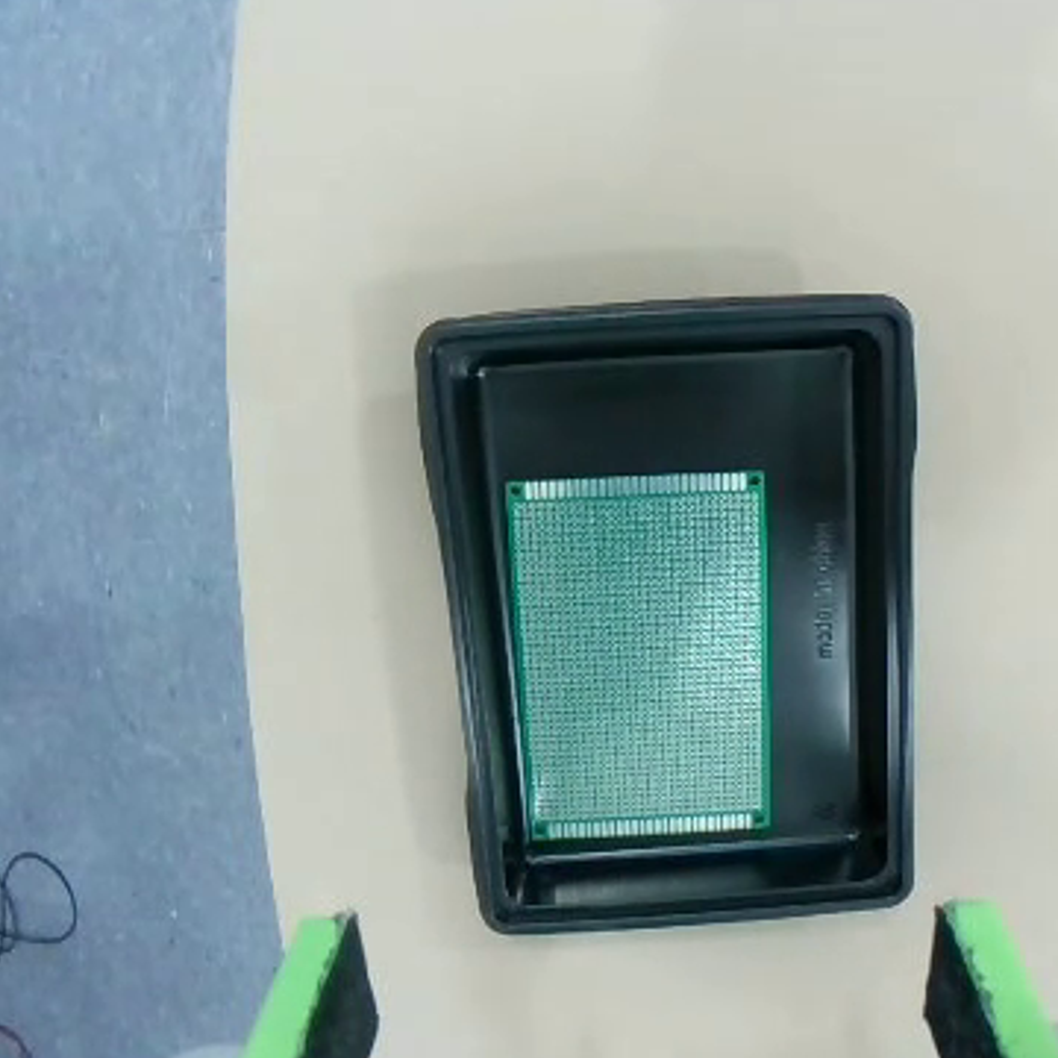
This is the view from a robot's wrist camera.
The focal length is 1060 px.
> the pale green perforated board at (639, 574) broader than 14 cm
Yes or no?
No.
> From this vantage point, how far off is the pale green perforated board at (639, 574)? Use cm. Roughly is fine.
33 cm.
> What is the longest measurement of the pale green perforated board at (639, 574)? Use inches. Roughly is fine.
5 in.
